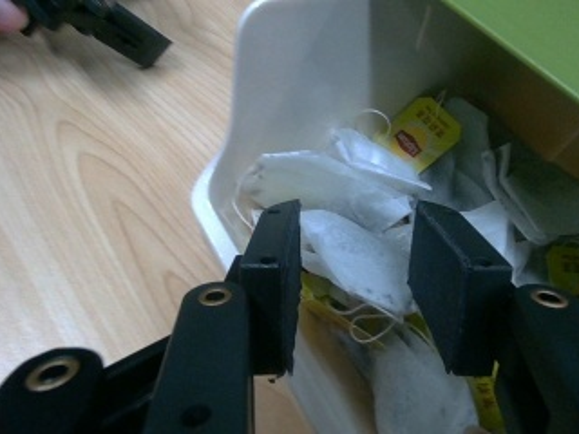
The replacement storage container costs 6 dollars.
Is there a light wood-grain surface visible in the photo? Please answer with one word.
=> Yes
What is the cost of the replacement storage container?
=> 6 dollars
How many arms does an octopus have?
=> An octopus has eight arms.
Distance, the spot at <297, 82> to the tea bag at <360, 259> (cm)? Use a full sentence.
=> The tea bag at <360, 259> lies at a distance from the spot at <297, 82> of about 5.9 centimeters.
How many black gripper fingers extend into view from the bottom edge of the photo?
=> There are two black gripper fingers extending from the bottom edge.
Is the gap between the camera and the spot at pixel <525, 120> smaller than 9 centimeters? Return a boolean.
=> false
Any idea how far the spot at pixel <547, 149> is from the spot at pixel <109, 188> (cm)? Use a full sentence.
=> Between the spot at pixel <547, 149> and the spot at pixel <109, 188>, the distance is 20.6 centimeters.
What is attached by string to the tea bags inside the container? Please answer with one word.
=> Tags
